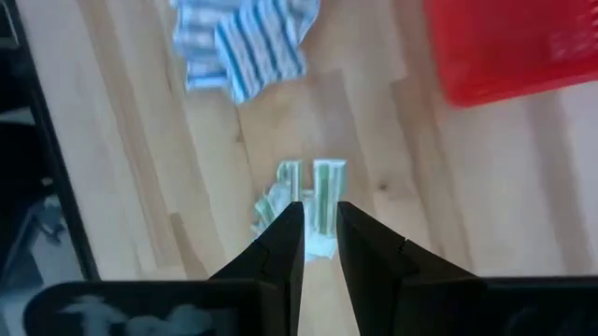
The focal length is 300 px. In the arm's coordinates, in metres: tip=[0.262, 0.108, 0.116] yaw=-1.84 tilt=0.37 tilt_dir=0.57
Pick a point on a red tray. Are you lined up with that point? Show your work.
Red tray: pixel (516, 46)
Going straight down, the gripper lands at: (358, 174)
Offset right in the picture: about 0.098 m
Offset up in the picture: about 0.087 m
Picture right, in the arm's axes = (cos(yaw), sin(yaw)) = (cos(-1.84), sin(-1.84)) = (-0.266, -0.964)
Picture up, in the arm's axes = (-sin(yaw), cos(yaw)) = (0.964, -0.266)
Move = offset right * picture right + offset up * picture up = 0.098 * (-0.266, -0.964) + 0.087 * (0.964, -0.266) = (0.058, -0.118) m
Goal = tip + move = (0.262, 0.108) + (0.058, -0.118) = (0.320, -0.010) m
Distance to move = sqrt(0.058^2 + (-0.118)^2) = 0.131 m
Lined up (within 0.02 m)? 0.131 >= 0.02, so no
